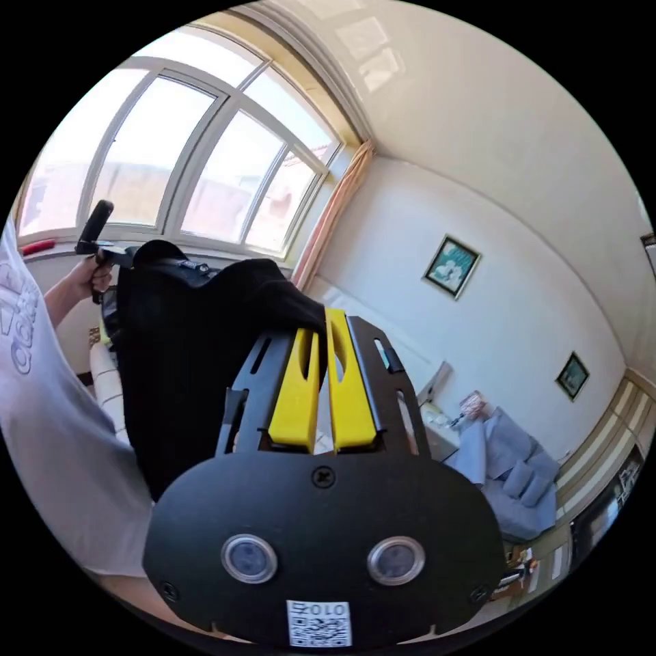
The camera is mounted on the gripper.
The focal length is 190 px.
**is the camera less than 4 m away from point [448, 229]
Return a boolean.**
True

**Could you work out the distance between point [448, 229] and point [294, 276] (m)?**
About 1.94 m

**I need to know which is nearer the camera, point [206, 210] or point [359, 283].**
Point [206, 210]

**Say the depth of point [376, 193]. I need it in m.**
About 1.99 m

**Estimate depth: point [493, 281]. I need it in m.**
About 1.66 m

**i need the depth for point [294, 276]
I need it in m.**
About 2.20 m

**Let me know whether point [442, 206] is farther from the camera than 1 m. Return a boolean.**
True

